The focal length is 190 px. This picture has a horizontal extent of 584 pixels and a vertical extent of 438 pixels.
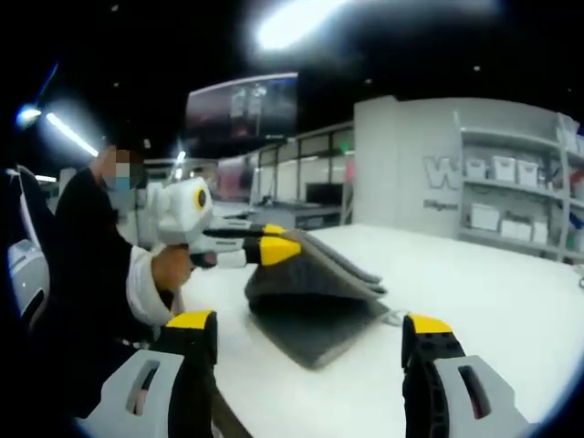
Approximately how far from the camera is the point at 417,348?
62 mm

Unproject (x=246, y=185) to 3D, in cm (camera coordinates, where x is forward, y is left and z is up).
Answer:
(78.9, 24.7, 18.0)

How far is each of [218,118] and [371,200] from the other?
8.085 ft

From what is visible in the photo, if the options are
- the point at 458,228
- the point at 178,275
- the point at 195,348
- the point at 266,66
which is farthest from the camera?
the point at 266,66

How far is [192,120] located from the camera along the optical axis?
0.748 meters

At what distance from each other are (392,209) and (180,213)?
278.3 cm

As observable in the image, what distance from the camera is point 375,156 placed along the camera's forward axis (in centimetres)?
263.2

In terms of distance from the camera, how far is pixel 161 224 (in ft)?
0.578

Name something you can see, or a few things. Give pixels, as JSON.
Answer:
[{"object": "chair", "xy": [23, 274]}, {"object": "person", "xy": [91, 265]}, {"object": "white table", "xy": [511, 301]}, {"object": "dark grey folded towel", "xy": [315, 320]}]

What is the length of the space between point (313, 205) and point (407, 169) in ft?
4.992

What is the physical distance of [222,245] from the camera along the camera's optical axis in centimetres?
20.5

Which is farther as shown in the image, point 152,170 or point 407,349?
point 152,170

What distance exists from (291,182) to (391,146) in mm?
2895

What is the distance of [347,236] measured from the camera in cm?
94.4

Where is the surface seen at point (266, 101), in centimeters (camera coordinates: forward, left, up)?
(71.1, 16.7, 55.6)

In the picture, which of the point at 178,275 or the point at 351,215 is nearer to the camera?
the point at 178,275

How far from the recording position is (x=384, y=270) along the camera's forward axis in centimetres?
51.2

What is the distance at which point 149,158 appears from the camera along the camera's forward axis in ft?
12.712
